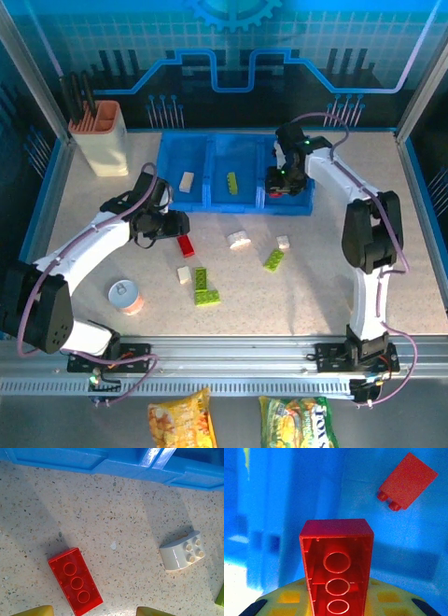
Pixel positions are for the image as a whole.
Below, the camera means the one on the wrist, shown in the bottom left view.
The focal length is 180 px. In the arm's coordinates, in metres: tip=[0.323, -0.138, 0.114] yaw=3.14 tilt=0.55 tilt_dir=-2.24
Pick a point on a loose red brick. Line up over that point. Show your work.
Loose red brick: at (75, 582)
Going straight down, the gripper lands at: (64, 582)
Gap right in the picture: about 0.012 m
Gap up in the picture: about -0.001 m
Picture right, in the arm's axes = (cos(yaw), sin(yaw)) = (cos(3.14), sin(3.14)) = (-1.000, 0.002)
Picture up, in the arm's axes = (-sin(yaw), cos(yaw)) = (-0.002, -1.000)
Move = gap right * picture right + gap up * picture up = 0.012 * (-1.000, 0.002) + (-0.001) * (-0.002, -1.000) = (-0.012, 0.001) m
New position = tip + move = (0.323, -0.138) + (-0.012, 0.001) = (0.311, -0.137) m
Length of the move = sqrt((-0.012)^2 + 0.001^2) = 0.012 m
Lined up before the move (within 0.02 m)? 0.012 < 0.02, so yes
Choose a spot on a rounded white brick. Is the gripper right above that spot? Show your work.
Rounded white brick: at (182, 551)
Going straight down, the gripper lands at: (64, 582)
Gap right in the picture: about 0.145 m
Gap up in the picture: about 0.027 m
Picture right, in the arm's axes = (cos(yaw), sin(yaw)) = (cos(3.14), sin(3.14)) = (-1.000, 0.002)
Picture up, in the arm's axes = (-sin(yaw), cos(yaw)) = (-0.002, -1.000)
Move = gap right * picture right + gap up * picture up = 0.145 * (-1.000, 0.002) + 0.027 * (-0.002, -1.000) = (-0.145, -0.027) m
New position = tip + move = (0.323, -0.138) + (-0.145, -0.027) = (0.178, -0.165) m
Length of the move = sqrt((-0.145)^2 + (-0.027)^2) = 0.147 m
Lined up (within 0.02 m)? 0.147 >= 0.02, so no
